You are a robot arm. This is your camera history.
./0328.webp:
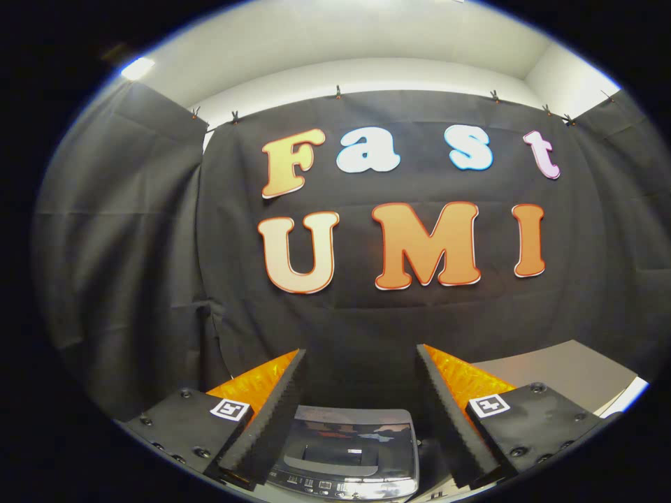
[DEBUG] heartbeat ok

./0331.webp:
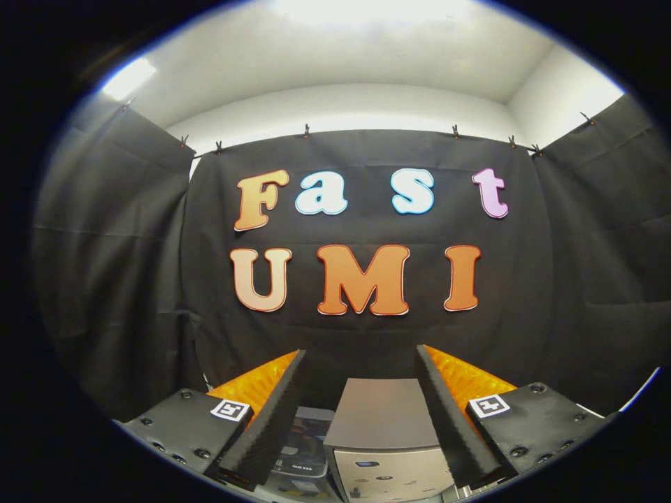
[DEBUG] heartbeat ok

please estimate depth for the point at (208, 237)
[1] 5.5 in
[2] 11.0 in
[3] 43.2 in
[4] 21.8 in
3
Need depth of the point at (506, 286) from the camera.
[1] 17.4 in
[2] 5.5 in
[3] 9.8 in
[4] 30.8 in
4
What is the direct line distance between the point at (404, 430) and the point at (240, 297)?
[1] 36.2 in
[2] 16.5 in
1
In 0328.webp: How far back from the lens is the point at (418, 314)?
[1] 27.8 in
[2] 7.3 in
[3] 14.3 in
1
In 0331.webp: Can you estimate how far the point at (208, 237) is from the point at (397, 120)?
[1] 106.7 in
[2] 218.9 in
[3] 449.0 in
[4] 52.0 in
4
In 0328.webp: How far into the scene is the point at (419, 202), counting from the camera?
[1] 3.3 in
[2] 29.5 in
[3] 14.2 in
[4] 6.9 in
2
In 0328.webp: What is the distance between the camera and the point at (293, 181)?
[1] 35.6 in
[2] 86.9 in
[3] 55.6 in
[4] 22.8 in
1
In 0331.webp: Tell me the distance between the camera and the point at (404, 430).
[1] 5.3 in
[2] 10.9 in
2
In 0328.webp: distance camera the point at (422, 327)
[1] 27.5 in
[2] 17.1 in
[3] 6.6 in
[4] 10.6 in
1
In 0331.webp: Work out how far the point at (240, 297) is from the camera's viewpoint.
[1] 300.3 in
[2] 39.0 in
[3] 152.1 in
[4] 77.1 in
2
